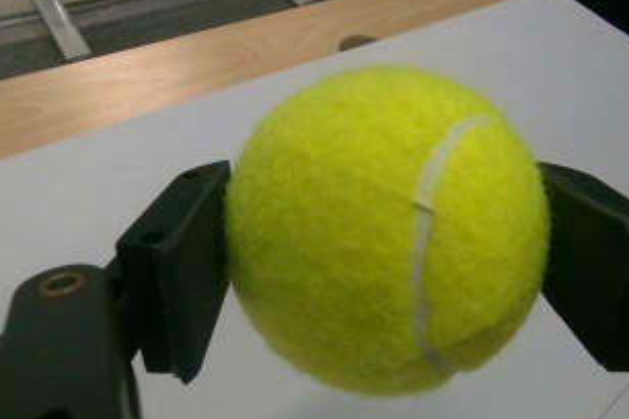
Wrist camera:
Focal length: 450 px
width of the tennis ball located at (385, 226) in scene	67 millimeters
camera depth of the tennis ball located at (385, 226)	77 millimeters
